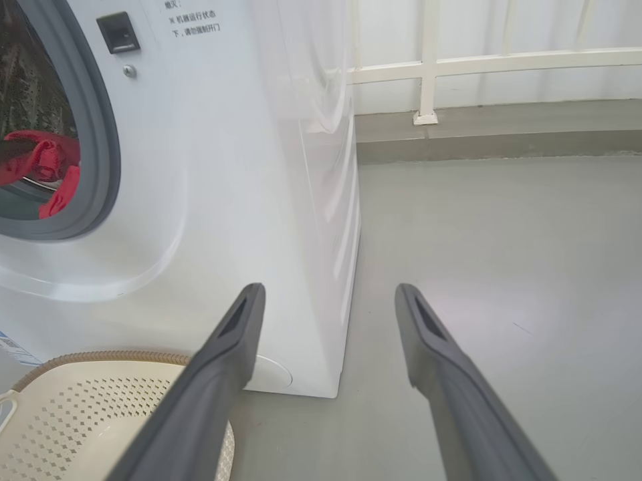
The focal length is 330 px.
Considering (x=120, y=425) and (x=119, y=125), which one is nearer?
(x=119, y=125)

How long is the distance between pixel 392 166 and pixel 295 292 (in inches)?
33.92

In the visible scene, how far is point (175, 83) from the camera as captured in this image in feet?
0.704

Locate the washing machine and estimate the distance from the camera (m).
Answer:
[226, 168], 0.246 m

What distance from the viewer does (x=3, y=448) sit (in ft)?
1.212

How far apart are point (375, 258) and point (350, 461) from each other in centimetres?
42.1

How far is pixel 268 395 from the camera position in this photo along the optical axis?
19.99 inches

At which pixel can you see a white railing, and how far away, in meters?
(493, 63), 1.033 meters

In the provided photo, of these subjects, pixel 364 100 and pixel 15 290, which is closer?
pixel 15 290

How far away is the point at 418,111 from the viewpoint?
1156mm

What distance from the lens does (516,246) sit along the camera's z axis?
71.6 cm

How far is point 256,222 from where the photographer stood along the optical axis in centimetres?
27.4

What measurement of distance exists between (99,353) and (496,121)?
47.32 inches

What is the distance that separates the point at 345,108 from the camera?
526 millimetres

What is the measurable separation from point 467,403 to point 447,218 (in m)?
0.821

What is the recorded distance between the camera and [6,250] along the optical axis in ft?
1.273

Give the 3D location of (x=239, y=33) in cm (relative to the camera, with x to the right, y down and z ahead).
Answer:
(-4.7, -11.7, 19.2)

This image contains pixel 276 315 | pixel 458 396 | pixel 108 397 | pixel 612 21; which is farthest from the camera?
pixel 612 21

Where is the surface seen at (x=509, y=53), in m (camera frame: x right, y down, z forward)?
(0.576, -0.571, 1.027)
